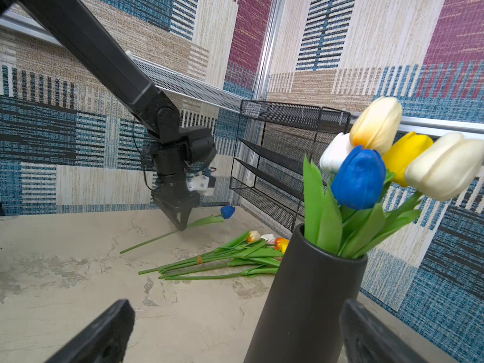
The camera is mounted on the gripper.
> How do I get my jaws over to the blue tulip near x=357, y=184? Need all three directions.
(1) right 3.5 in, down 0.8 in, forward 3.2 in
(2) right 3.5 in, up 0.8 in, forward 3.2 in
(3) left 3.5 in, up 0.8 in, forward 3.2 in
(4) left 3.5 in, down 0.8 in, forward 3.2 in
(2)
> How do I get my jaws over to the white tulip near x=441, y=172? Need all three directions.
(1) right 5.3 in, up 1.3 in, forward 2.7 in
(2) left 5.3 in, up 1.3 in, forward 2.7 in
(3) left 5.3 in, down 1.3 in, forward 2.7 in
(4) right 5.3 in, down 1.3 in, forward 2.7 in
(1)
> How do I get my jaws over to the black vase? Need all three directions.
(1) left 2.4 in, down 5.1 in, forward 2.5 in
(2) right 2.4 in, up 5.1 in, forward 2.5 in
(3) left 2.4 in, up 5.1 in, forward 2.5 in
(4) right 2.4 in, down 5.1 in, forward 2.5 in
(4)
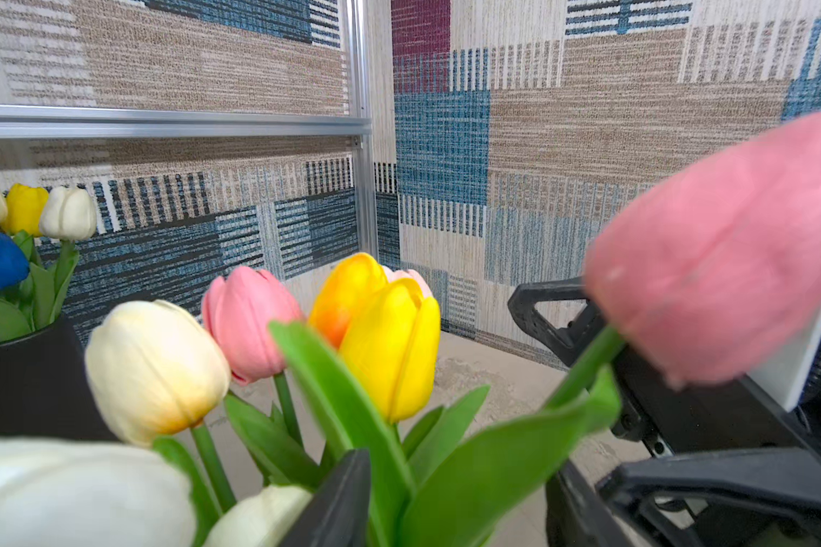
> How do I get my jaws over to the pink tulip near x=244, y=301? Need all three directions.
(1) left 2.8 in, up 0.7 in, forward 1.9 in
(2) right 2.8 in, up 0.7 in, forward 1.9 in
(1)
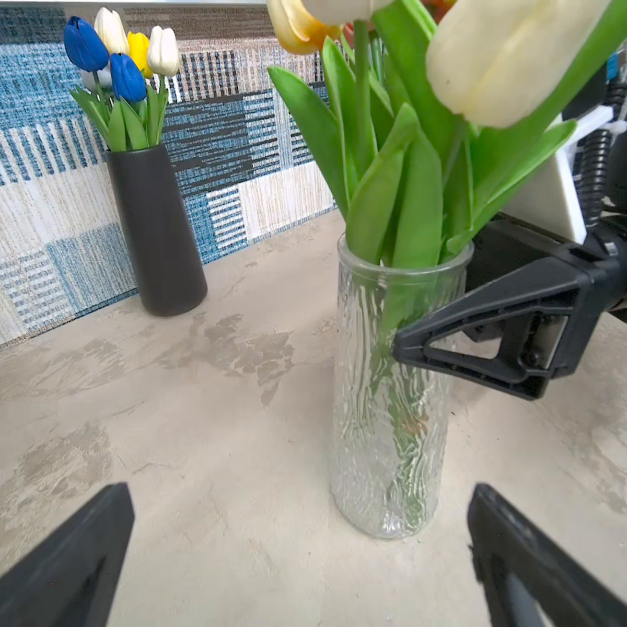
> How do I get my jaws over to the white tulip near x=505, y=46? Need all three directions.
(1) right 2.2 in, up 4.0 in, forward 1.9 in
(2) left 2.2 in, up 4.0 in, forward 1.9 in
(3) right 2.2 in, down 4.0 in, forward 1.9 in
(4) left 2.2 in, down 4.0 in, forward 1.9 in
(1)
